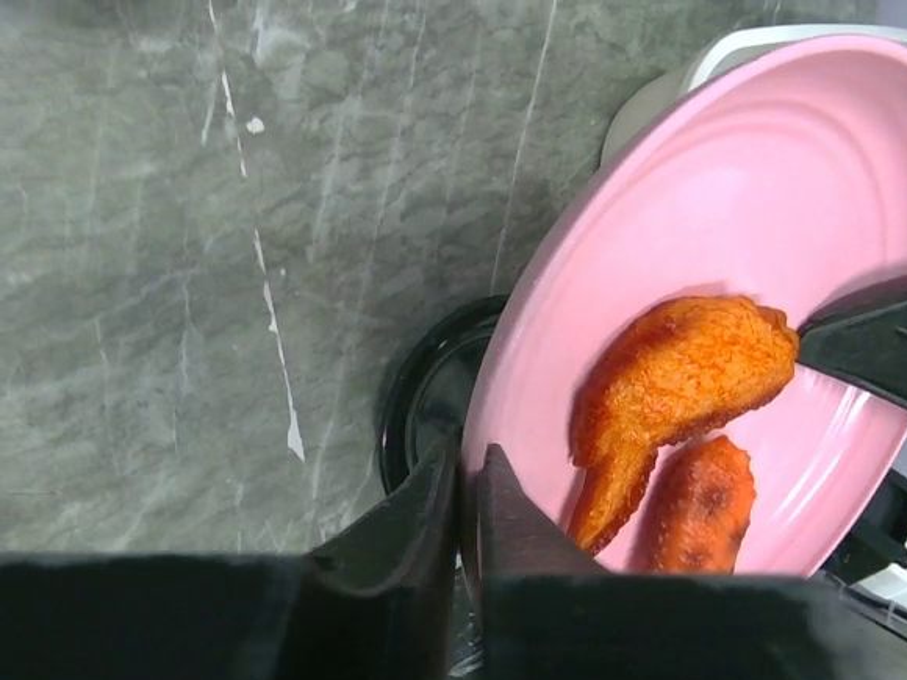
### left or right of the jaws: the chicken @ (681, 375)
Right

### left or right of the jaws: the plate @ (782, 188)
Right

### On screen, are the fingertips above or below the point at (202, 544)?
Above

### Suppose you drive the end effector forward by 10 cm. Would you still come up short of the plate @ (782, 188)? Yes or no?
No

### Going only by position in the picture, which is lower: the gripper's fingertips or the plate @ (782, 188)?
The gripper's fingertips

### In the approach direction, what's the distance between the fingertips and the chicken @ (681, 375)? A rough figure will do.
0.02 m

